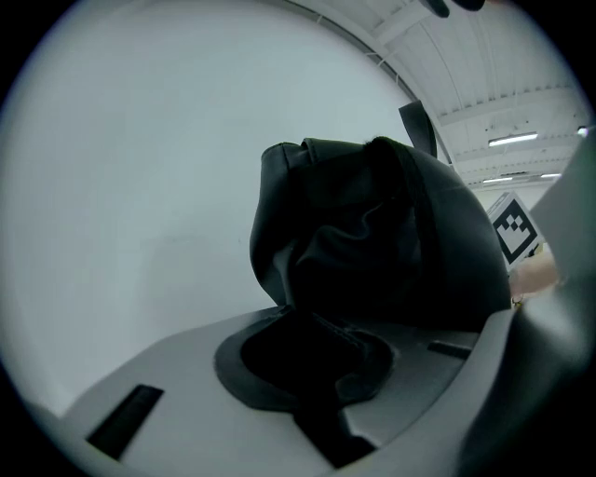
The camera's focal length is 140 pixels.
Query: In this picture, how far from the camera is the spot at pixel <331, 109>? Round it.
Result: roughly 39 centimeters
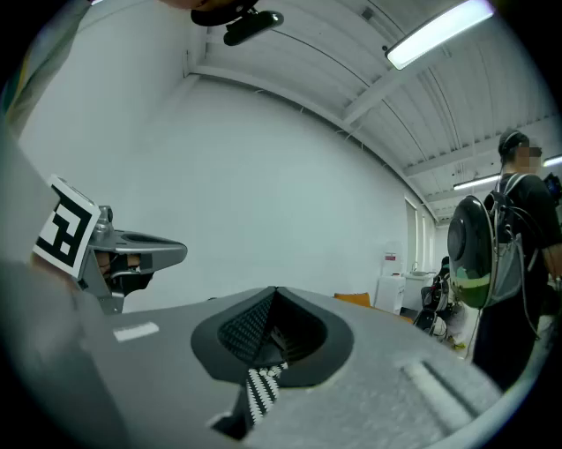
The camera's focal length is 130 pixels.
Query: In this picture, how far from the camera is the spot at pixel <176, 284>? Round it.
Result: roughly 70 centimeters
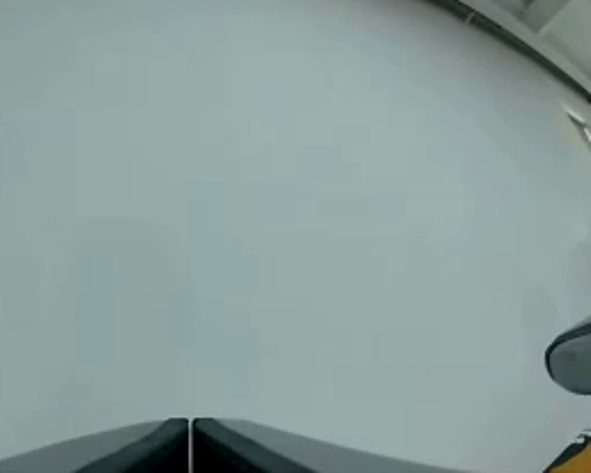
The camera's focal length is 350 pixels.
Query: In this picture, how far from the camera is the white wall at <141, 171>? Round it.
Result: roughly 56 centimeters
